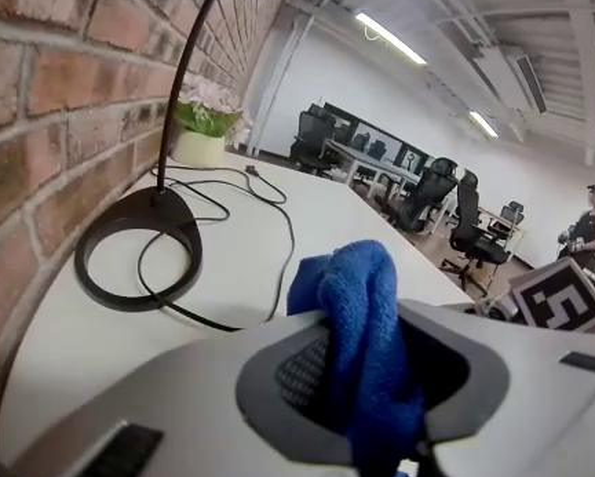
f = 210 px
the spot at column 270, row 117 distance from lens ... 3.2 m.
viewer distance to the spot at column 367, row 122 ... 3.4 m.
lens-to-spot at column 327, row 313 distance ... 0.1 m.
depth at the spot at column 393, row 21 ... 1.6 m.
